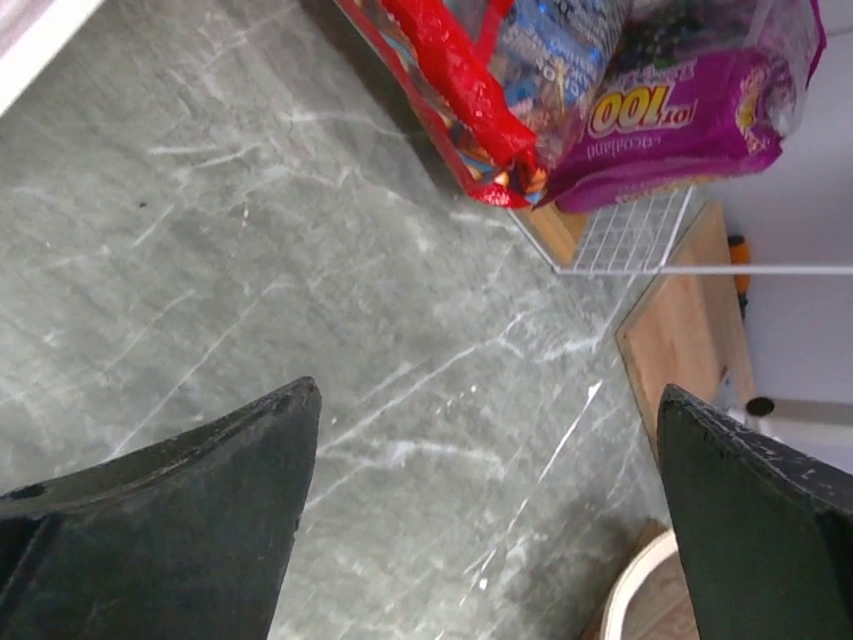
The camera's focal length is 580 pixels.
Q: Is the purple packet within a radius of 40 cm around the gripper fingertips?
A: yes
